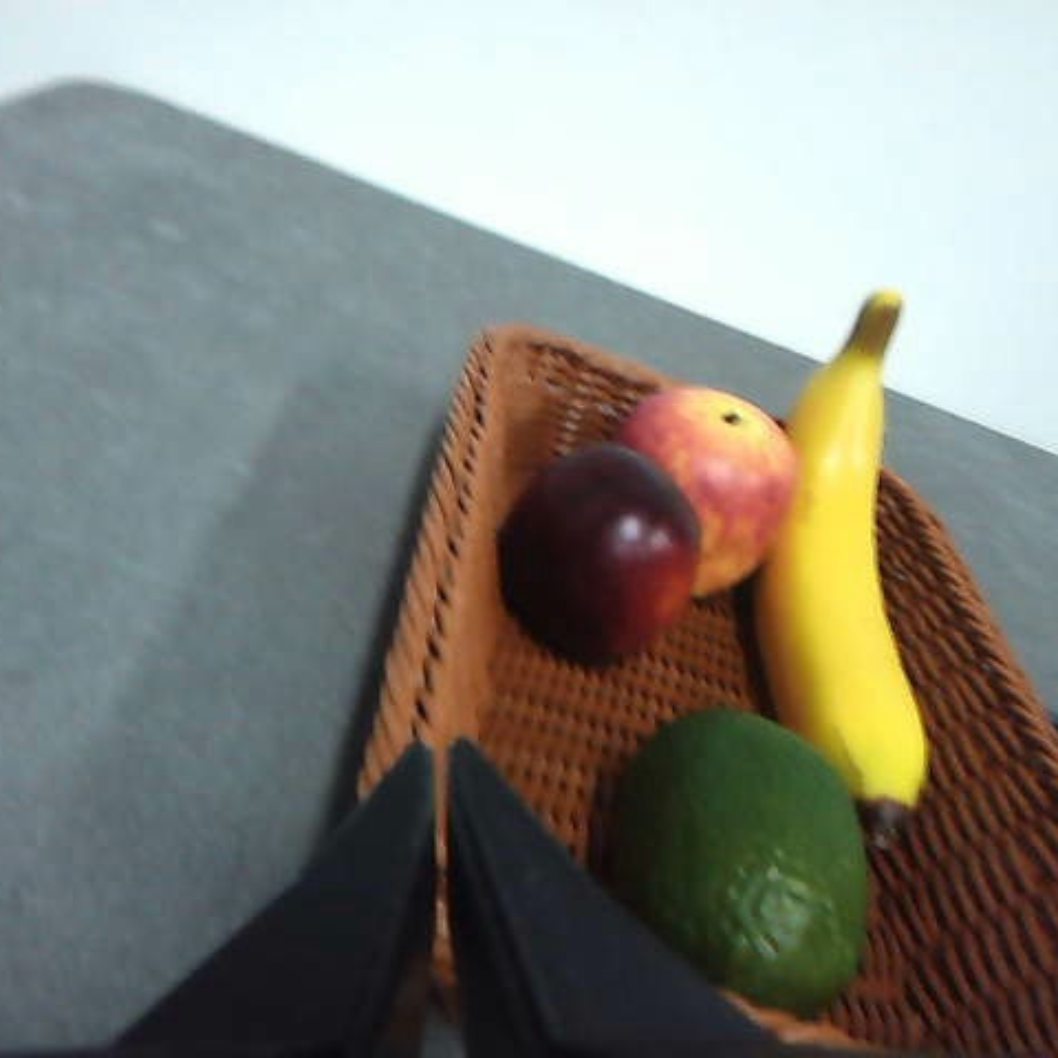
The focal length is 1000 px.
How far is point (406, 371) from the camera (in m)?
0.47
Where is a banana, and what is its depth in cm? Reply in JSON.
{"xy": [838, 684], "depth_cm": 30.9}
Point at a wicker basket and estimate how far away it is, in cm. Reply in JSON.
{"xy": [1001, 898], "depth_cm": 26.8}
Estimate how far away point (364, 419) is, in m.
0.42
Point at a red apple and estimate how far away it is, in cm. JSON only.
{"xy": [726, 452], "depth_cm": 33.8}
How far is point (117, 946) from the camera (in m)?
0.21
